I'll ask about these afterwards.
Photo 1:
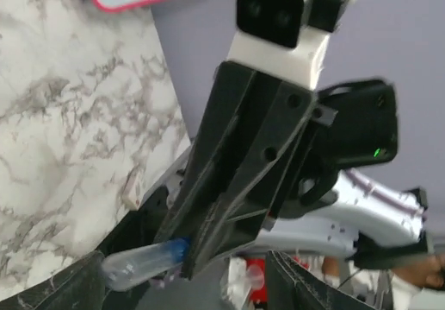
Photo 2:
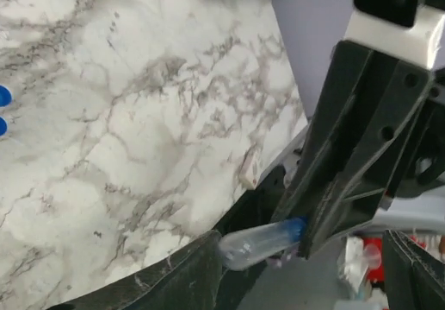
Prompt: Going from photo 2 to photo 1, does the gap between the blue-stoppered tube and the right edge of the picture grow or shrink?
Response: grow

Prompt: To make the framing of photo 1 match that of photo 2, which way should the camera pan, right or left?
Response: left

